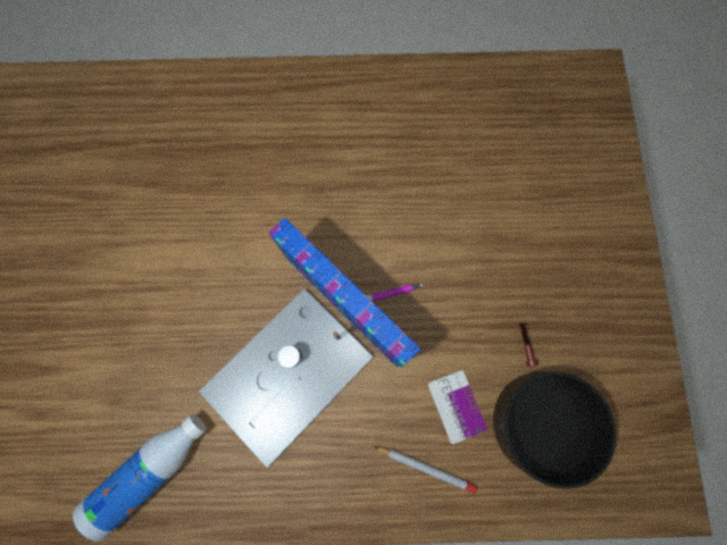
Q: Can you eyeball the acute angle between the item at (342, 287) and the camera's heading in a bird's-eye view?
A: 45 deg
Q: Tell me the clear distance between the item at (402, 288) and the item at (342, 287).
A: 0.4in
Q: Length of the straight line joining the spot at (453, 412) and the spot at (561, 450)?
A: 5.9in
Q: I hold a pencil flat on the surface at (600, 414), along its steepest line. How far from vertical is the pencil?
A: 0 deg
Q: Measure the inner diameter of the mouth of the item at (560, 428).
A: 5.2in
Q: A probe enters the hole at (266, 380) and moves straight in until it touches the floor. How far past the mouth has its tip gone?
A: 0.2in
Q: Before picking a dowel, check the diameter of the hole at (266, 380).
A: 1.1in
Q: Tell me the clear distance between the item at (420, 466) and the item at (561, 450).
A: 2.2in
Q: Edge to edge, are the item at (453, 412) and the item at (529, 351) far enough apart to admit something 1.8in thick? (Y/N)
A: Y
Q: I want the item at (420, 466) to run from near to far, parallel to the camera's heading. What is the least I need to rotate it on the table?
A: 67 deg
